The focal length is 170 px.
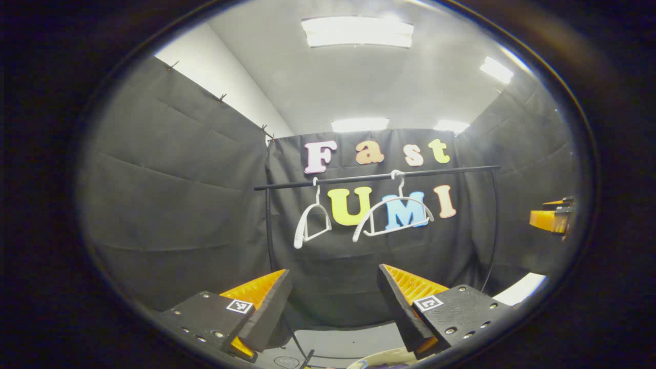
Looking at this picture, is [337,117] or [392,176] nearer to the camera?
[392,176]

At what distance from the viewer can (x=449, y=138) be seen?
1189 mm

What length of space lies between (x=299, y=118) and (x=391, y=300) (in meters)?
3.20

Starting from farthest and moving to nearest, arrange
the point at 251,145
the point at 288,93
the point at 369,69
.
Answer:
the point at 288,93
the point at 369,69
the point at 251,145

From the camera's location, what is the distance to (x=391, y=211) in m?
1.09

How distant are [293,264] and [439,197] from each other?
1.17 meters

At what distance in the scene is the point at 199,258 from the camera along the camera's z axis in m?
0.54

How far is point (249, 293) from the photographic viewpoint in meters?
0.09

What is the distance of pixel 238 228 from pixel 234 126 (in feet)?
2.89

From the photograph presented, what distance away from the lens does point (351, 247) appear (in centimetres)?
98.8

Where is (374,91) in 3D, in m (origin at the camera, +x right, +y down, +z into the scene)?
(0.724, -1.662, 2.057)

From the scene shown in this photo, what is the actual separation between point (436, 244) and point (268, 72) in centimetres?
282.5

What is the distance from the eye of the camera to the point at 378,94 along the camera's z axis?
2112 millimetres

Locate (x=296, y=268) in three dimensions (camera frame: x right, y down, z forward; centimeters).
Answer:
(-21.1, 63.5, 98.1)

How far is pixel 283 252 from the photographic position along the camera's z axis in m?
1.04

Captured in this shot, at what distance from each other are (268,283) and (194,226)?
0.78 metres

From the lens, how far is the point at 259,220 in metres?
1.13

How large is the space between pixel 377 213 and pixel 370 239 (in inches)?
8.62

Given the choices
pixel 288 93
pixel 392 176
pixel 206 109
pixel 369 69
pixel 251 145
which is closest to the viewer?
pixel 392 176

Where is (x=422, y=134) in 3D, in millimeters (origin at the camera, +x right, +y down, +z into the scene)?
(915, -570, 1323)

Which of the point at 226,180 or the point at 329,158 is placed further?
the point at 329,158

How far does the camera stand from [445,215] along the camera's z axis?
3.087ft

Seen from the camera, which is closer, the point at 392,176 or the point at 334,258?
the point at 392,176
